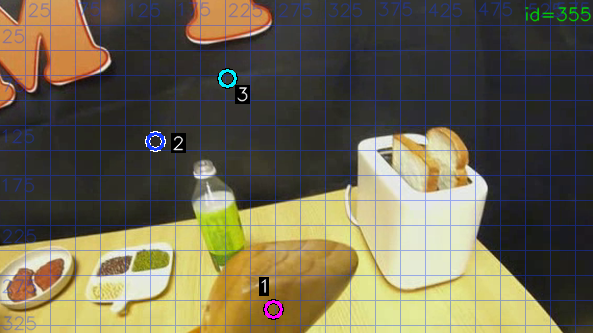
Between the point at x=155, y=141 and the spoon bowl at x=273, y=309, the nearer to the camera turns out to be the spoon bowl at x=273, y=309.
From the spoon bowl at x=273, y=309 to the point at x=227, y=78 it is 23 inches.
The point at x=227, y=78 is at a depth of 24 inches.
